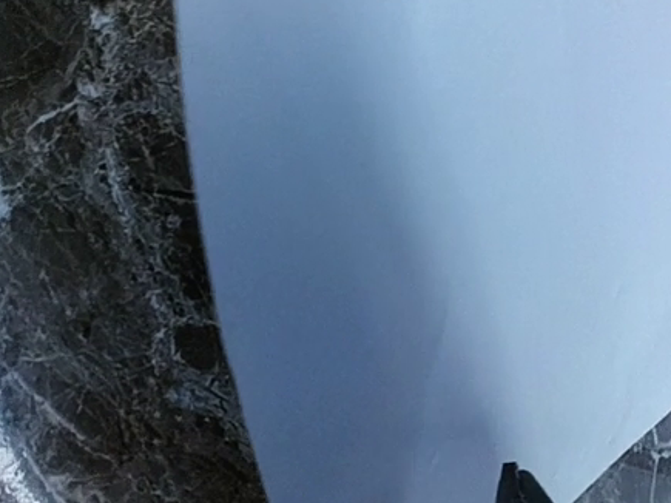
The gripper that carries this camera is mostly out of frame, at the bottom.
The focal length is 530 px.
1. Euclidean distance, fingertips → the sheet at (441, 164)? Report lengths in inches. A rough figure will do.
Distance from the claw tips to the sheet at (441, 164) is estimated at 6 inches.
